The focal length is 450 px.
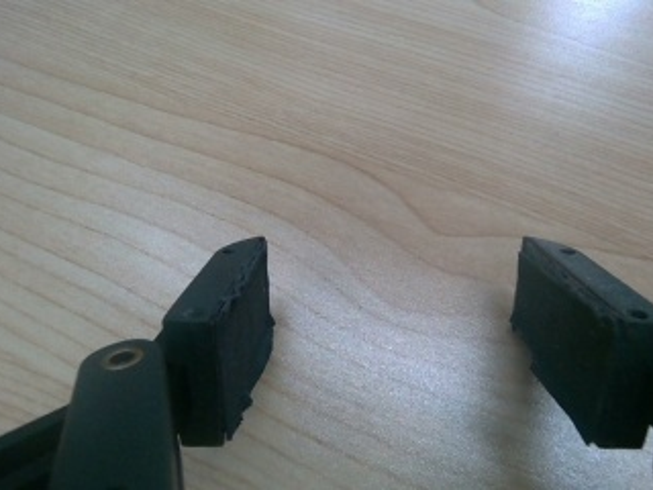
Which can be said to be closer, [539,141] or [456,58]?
[539,141]

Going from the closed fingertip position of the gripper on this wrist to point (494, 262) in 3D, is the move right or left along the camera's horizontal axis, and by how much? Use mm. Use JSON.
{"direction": "right", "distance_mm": 29}

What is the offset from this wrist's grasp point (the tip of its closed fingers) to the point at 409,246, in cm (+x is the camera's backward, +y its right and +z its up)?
(-0.7, 0.6, 0.6)

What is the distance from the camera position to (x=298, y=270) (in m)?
0.117

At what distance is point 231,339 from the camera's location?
2.78 inches

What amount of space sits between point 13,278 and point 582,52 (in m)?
0.194

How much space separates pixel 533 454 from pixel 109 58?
0.181 metres

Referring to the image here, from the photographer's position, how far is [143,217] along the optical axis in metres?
0.128

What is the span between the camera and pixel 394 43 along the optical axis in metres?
0.161

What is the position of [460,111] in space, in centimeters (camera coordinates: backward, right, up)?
(-14.2, 4.4, 4.4)

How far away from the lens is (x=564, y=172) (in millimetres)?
128

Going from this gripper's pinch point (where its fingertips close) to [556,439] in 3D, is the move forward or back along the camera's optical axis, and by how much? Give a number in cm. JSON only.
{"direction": "back", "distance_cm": 1.9}

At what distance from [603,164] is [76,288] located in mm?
152

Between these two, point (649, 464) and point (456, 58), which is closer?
point (649, 464)

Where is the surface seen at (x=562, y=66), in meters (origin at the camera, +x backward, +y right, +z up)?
(-0.151, 0.084, 0.063)

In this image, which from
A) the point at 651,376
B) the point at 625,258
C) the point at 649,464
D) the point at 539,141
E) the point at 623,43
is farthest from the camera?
the point at 623,43

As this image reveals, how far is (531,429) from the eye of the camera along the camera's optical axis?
0.094 metres

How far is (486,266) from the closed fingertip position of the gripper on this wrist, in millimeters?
26

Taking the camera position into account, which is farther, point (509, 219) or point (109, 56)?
point (109, 56)

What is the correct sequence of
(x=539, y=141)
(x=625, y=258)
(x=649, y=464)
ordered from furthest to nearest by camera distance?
1. (x=539, y=141)
2. (x=625, y=258)
3. (x=649, y=464)

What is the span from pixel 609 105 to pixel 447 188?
67 mm

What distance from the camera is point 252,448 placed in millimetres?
96

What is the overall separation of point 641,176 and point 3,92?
20.9cm

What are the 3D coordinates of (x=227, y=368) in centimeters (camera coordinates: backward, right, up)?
(-6.9, -1.5, -1.9)

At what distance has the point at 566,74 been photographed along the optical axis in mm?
149

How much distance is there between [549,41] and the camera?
6.23 inches

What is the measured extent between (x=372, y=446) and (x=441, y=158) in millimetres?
83
